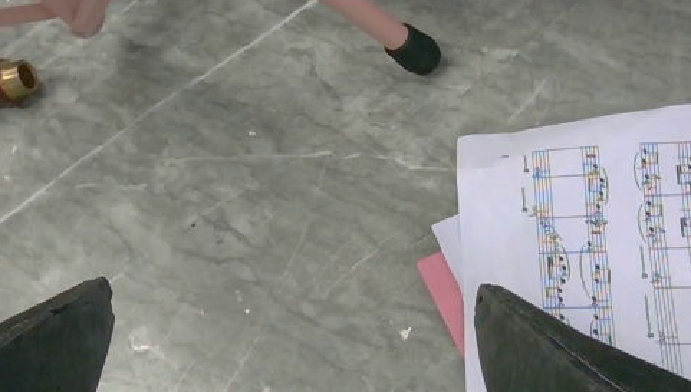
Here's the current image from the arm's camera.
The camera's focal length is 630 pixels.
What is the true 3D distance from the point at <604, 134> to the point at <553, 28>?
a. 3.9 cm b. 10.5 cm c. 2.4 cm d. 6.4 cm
d. 6.4 cm
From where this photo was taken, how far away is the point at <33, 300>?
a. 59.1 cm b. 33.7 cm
b. 33.7 cm
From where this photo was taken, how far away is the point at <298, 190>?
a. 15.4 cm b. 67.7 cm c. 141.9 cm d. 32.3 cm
d. 32.3 cm
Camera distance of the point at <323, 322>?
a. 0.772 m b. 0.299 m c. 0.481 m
b. 0.299 m
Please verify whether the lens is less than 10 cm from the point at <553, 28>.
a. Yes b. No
b. No
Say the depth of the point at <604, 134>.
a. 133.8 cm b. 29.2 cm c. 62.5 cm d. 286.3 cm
b. 29.2 cm
